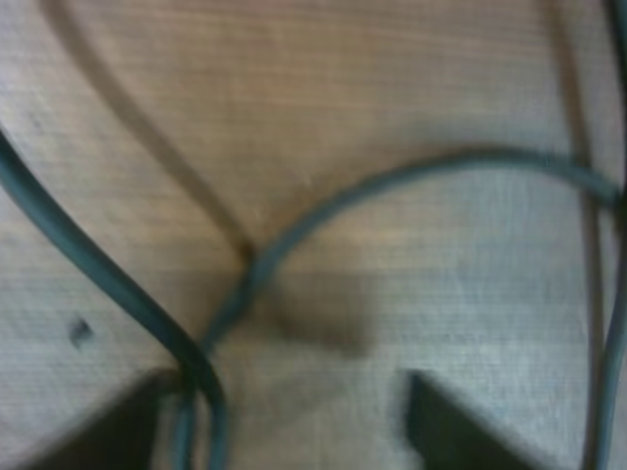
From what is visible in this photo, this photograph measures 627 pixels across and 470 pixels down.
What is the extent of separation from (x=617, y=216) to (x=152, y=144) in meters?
0.112

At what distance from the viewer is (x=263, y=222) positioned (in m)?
0.092

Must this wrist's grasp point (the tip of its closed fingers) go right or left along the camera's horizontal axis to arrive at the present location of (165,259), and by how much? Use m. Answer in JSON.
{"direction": "left", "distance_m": 0.027}

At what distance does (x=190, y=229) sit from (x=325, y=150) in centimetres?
3.3

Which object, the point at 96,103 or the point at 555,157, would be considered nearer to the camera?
the point at 96,103

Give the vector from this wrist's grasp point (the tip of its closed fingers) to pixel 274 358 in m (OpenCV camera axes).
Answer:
(-0.004, -0.005, 0.008)

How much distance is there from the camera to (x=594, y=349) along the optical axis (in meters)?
0.121

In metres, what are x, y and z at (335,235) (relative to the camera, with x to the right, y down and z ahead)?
(0.005, 0.000, 0.096)

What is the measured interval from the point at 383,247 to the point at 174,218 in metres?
0.047

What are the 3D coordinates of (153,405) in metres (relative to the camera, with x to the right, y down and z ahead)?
(-0.033, 0.035, 0.086)

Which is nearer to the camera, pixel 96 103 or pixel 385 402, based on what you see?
pixel 96 103

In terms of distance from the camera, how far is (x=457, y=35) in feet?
0.290

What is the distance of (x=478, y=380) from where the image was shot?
0.383 feet

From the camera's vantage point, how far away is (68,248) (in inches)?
3.21

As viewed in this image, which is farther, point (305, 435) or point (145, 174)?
point (305, 435)

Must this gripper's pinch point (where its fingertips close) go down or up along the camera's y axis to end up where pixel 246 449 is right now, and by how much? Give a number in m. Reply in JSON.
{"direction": "down", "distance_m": 0.021}

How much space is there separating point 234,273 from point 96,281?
2.9 cm

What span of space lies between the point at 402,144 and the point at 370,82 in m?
0.015

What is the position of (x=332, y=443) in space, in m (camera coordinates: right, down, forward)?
(0.005, 0.056, 0.114)

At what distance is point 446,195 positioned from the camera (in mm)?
99

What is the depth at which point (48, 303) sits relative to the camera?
8.8 centimetres

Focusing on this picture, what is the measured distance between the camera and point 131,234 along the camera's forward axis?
3.44 inches

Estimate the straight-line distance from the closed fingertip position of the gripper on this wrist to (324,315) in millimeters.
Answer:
19

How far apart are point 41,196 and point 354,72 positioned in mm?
67

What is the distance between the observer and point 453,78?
0.299ft
